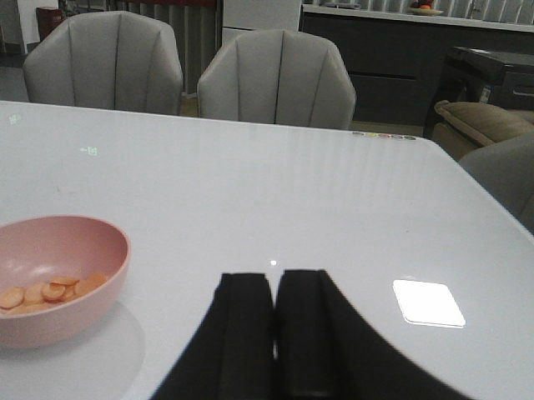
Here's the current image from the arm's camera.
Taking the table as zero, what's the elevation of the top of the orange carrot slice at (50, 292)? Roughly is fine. 2cm
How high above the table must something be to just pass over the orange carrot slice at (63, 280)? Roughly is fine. 2cm
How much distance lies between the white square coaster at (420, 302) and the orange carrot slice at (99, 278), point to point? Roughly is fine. 30cm
